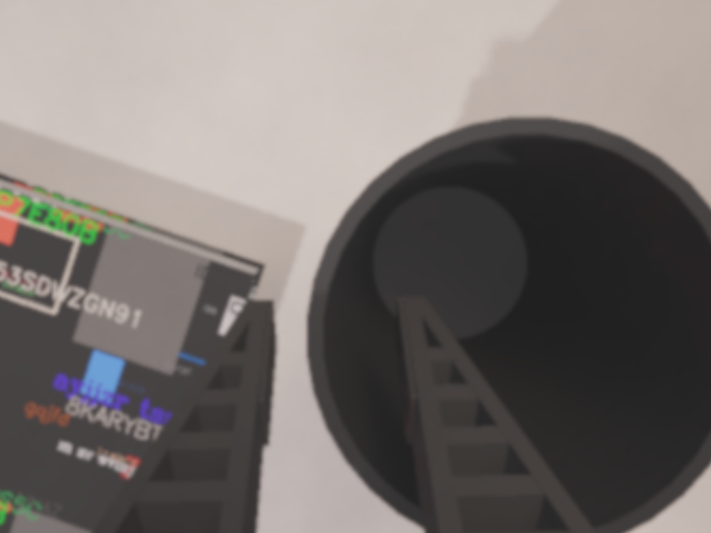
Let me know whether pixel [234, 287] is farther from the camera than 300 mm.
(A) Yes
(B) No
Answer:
(B) No
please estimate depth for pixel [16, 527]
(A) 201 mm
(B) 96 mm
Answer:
(A) 201 mm
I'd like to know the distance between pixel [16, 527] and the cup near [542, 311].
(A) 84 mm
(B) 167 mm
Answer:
(B) 167 mm
